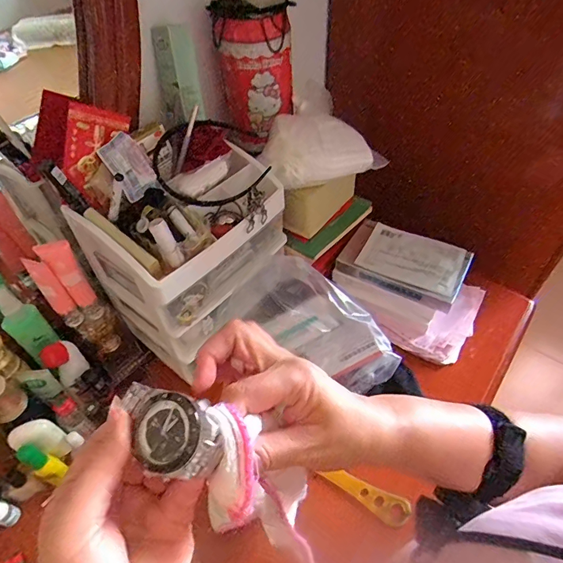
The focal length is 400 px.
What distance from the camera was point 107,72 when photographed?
468mm

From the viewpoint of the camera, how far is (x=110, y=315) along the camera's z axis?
57.2 centimetres

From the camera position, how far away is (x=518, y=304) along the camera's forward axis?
2.385 feet

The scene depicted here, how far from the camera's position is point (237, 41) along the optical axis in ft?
1.762

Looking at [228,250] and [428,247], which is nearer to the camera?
[228,250]

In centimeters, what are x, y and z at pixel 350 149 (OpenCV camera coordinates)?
(10.0, -19.1, 57.7)

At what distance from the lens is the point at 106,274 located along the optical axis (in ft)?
1.795

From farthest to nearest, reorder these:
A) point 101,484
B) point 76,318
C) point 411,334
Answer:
point 411,334
point 76,318
point 101,484

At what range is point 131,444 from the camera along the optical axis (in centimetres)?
19.4

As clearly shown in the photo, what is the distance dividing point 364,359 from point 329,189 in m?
0.253

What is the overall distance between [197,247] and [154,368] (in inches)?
10.40

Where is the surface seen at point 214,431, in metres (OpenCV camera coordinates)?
(-0.033, 0.073, 0.193)

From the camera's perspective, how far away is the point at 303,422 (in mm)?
230

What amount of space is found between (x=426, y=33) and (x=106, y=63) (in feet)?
1.150

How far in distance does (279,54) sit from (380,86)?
15.6cm

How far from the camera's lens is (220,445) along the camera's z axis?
0.631ft

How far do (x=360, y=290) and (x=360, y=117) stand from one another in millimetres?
274

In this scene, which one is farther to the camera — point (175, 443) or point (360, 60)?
point (360, 60)

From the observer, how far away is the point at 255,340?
0.846 ft

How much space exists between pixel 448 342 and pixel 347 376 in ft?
0.590

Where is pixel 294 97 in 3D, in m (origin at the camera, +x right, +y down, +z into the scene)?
(0.020, -0.286, 0.618)

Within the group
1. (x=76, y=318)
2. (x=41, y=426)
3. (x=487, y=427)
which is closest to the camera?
(x=487, y=427)

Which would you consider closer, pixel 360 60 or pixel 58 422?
pixel 360 60
